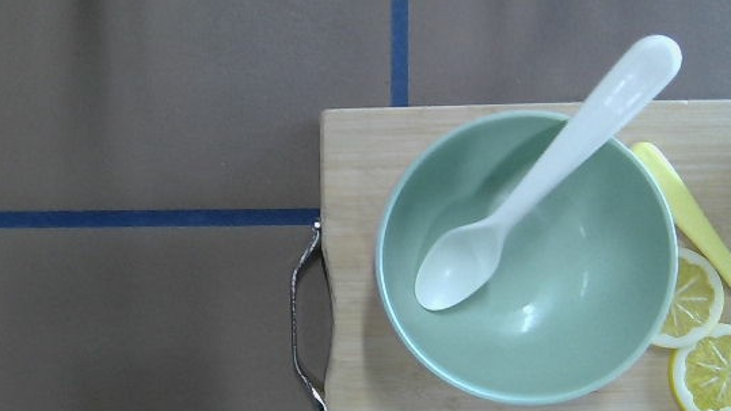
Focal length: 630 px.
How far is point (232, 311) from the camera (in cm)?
37.3
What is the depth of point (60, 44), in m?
0.373
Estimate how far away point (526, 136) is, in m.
0.305
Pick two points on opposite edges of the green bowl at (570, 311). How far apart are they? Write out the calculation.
True size: about 13.4 cm
Edge pixels: (392, 197), (661, 321)
Size in the image = sqrt((661 - 392)^2 + (321 - 197)^2) = 296 px
